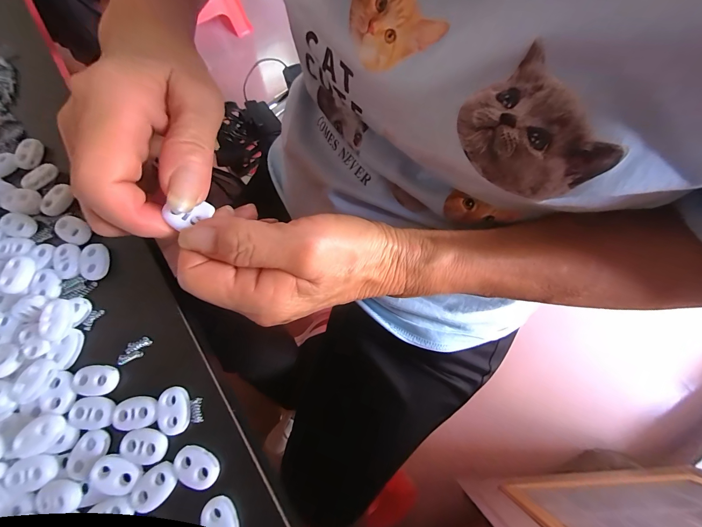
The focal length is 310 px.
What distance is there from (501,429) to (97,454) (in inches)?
41.90

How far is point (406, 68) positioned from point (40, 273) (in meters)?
0.23

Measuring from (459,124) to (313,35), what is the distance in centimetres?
10.9

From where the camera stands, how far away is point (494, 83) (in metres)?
0.12

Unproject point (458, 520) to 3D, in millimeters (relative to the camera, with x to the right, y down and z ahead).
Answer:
(238, 571, 700)

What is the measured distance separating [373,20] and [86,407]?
24.2 cm

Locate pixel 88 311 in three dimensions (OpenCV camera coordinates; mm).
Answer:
(-152, 28, 183)

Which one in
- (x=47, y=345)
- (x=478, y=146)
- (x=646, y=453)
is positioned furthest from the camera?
(x=646, y=453)

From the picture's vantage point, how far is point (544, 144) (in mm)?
127

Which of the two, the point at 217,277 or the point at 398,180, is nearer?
the point at 217,277

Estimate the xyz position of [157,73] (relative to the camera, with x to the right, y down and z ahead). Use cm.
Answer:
(-9.0, -8.8, 14.6)

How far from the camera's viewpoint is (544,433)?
919 mm

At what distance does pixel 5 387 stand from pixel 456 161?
0.26m

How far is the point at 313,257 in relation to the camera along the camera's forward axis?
0.14m

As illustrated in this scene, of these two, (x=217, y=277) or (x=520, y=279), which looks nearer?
(x=217, y=277)

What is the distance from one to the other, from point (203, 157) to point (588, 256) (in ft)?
0.69

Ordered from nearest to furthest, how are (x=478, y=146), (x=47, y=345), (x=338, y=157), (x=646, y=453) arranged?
(x=478, y=146) → (x=47, y=345) → (x=338, y=157) → (x=646, y=453)

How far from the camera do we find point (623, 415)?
0.93m

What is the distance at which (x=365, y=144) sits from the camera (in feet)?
0.73

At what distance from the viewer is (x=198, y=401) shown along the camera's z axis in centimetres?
16.5

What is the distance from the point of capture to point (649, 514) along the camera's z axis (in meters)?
0.54

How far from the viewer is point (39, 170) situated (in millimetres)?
208

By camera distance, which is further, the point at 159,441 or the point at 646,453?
the point at 646,453
